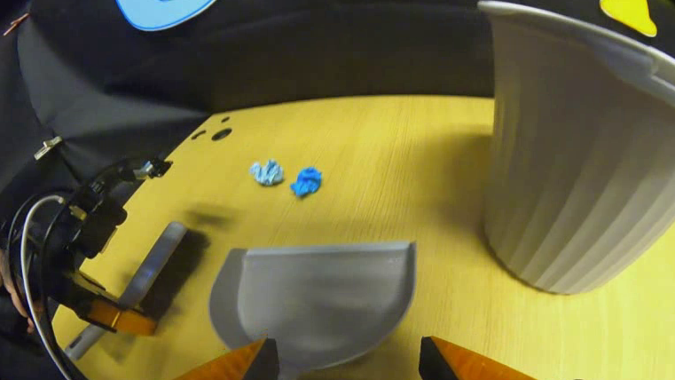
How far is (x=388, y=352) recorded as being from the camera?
7.96 inches

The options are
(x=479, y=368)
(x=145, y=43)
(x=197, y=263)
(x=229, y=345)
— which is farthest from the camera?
(x=145, y=43)

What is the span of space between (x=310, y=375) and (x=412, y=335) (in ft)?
0.329

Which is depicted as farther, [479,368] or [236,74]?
[236,74]

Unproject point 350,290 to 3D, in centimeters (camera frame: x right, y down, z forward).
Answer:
(1.3, 10.9, 25.5)

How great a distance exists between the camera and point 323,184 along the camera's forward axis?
1.317 ft

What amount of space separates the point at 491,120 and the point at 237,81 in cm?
54.3

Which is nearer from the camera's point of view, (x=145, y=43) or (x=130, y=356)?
(x=130, y=356)

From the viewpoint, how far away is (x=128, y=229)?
0.431 m

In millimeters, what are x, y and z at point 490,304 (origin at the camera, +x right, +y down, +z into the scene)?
(141, 114, 213)

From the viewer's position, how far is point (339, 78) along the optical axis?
55.5cm

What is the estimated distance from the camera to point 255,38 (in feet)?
1.582

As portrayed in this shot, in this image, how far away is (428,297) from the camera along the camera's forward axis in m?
0.236

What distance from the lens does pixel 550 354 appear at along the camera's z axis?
0.154m

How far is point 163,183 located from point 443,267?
551mm

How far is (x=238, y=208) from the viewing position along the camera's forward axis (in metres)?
0.402

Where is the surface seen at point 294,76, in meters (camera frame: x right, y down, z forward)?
(-0.091, -0.280, 0.567)

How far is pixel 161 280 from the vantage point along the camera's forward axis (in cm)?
31.9

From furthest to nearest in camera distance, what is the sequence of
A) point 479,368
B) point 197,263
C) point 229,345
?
point 197,263, point 229,345, point 479,368

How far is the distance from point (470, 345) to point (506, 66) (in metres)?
0.243

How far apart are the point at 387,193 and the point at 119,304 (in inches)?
14.01

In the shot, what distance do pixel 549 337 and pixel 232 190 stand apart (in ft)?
1.559

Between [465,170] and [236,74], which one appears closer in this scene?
[465,170]
